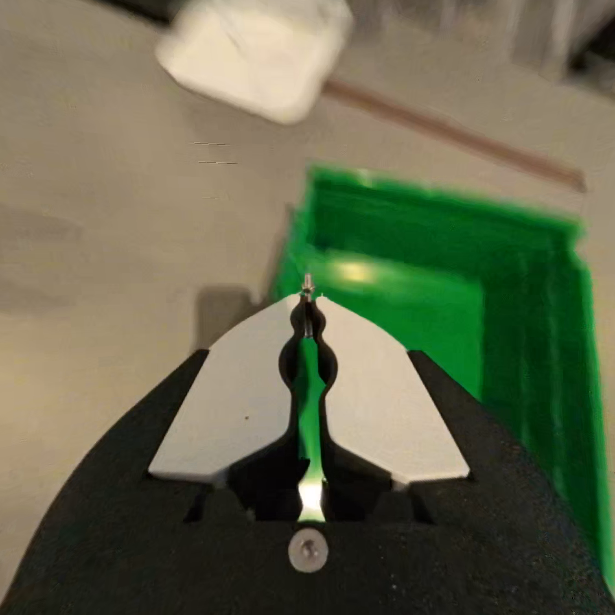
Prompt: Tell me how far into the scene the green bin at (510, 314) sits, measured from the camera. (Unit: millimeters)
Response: It's 293 mm away.

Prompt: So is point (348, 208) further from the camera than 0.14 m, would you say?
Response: Yes

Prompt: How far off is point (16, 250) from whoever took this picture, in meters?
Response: 0.306 m or so.

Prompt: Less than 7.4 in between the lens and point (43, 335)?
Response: No

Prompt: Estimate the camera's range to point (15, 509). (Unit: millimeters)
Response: I'd say 242 mm.

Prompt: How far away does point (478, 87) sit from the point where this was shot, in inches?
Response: About 17.1 in from the camera.

